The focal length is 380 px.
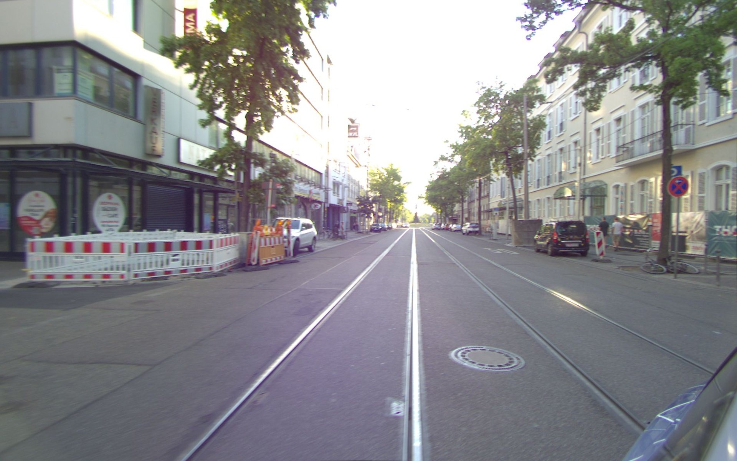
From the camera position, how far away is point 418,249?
66.1 ft

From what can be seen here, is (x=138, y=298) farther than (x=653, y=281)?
No

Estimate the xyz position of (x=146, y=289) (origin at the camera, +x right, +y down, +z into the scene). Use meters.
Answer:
(-5.06, 1.41, 8.90)

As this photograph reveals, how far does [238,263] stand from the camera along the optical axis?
1275 cm

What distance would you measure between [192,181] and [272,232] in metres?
5.15

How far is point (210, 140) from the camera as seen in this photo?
20.7m

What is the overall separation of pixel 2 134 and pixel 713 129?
26.5 meters

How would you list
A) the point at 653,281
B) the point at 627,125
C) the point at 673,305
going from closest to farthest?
the point at 673,305 < the point at 653,281 < the point at 627,125

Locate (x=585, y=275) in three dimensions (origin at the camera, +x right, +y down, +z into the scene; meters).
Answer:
(6.35, 1.36, 10.88)

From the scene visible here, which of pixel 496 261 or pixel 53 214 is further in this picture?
pixel 496 261

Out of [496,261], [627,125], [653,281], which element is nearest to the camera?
[653,281]

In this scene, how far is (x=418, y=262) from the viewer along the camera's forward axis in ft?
45.5

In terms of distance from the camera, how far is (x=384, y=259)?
15.1 m

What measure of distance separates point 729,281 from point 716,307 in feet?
14.6

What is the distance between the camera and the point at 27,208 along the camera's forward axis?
12.4 metres

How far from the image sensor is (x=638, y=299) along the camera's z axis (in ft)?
24.7

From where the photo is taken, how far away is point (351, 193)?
64.0 meters

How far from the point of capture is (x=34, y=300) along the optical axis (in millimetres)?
7151

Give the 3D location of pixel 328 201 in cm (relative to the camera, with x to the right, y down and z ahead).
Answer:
(-444, -294, 4759)

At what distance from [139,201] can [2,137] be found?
4356 mm

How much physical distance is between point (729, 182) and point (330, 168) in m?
37.6

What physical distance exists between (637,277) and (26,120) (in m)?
18.8

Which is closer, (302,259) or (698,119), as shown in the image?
(302,259)
